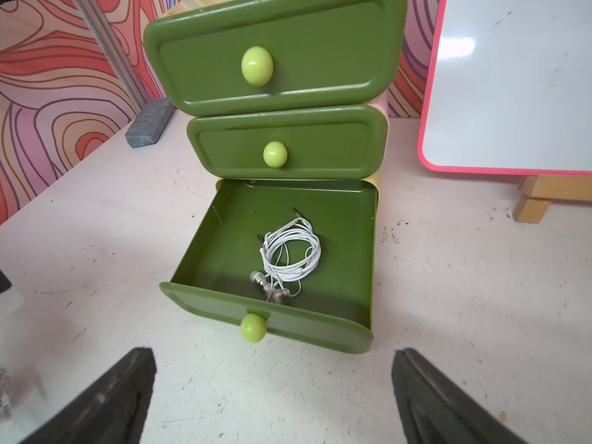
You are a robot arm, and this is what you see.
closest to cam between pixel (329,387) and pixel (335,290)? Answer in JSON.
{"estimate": "pixel (329,387)"}
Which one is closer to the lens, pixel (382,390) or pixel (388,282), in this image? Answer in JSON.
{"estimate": "pixel (382,390)"}
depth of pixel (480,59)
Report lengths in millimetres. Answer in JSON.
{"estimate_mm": 249}
